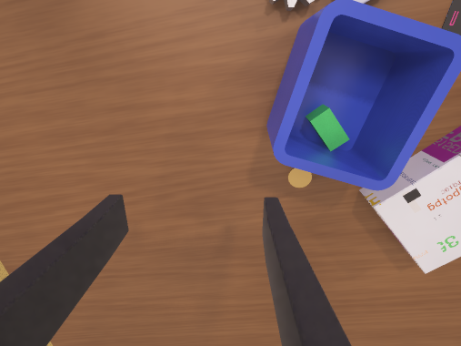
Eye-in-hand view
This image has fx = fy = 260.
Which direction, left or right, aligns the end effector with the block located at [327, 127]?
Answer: right
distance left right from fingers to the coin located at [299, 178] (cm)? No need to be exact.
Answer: right 8 cm
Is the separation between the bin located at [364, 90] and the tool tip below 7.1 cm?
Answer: no
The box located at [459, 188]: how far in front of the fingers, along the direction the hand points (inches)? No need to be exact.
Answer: 3 in
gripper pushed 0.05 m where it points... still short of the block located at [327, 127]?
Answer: yes
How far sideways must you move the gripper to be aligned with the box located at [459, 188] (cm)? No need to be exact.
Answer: right 19 cm
